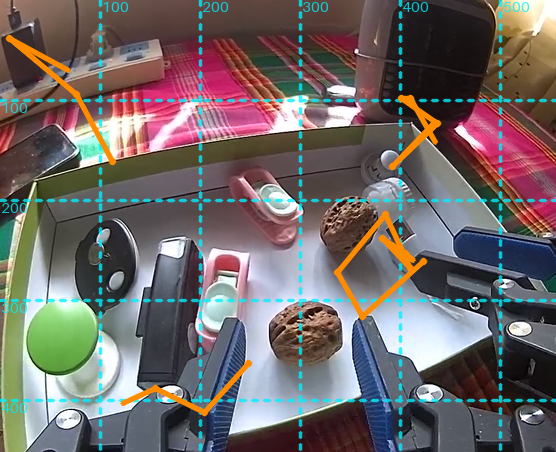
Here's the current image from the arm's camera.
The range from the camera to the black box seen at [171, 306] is 128 mm.
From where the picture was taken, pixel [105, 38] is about 315 mm away.
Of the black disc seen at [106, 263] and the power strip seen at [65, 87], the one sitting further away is the power strip.
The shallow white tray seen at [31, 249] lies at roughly 146 mm from the camera.
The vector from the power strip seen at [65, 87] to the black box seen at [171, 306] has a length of 288 mm.
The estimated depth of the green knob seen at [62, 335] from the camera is 110 mm.
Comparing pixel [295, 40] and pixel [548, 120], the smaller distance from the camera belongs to pixel [295, 40].
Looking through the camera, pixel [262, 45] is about 414 mm away.
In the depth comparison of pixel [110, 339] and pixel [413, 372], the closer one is pixel [413, 372].
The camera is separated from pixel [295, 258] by 181 mm.
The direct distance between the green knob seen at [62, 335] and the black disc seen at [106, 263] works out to 46 mm.
